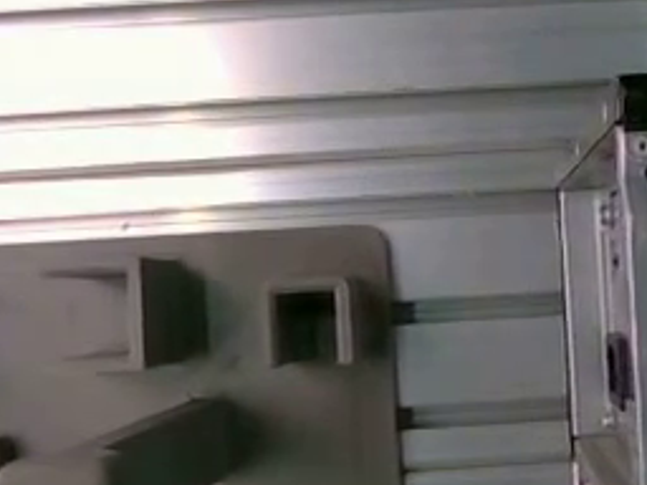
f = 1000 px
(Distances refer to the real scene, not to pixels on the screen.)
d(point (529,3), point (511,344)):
5.2 in.
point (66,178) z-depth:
15.9 in.
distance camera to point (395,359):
14.9 in.
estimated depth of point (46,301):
15.5 in.
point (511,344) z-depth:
14.7 in.
